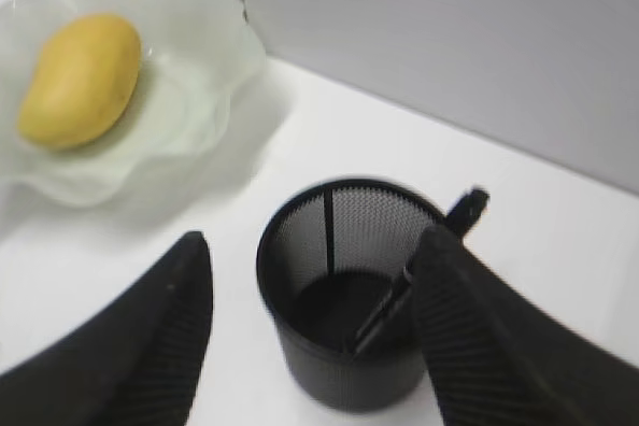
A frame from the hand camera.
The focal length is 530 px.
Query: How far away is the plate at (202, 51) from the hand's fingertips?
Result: Approx. 298 millimetres.
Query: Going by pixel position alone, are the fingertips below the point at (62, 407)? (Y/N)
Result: N.
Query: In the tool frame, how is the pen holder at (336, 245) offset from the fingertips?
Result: 13 millimetres right, 81 millimetres down, 132 millimetres forward.
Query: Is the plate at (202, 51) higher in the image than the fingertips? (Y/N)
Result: Y.
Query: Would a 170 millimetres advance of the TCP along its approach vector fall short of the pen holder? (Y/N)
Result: N.
